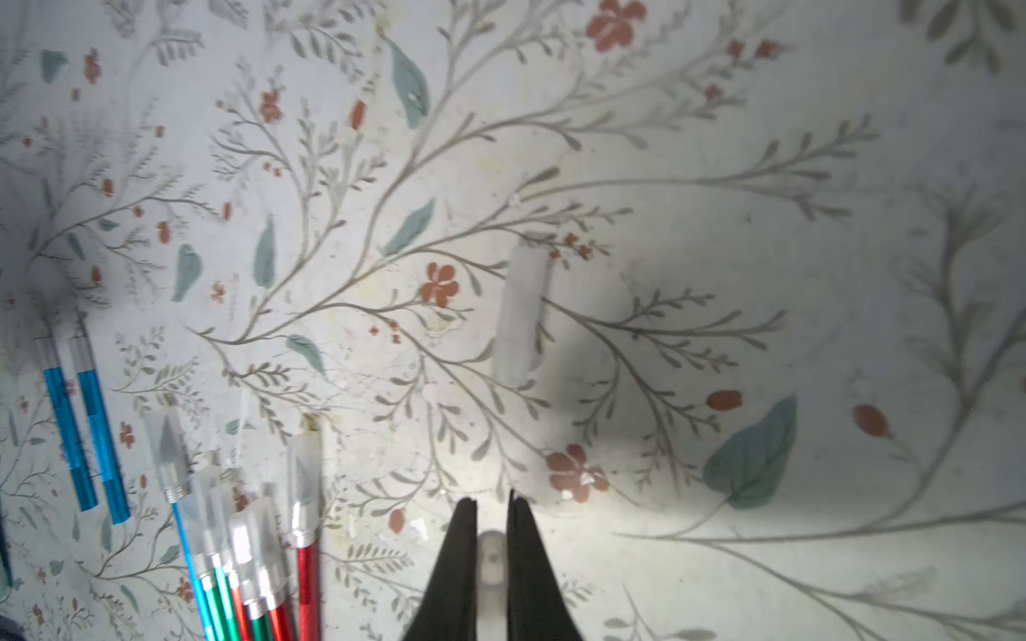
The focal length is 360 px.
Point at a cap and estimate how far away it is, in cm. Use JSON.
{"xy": [304, 446], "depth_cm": 15.7}
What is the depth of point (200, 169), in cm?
17.3
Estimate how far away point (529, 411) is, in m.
0.12
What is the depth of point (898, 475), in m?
0.09
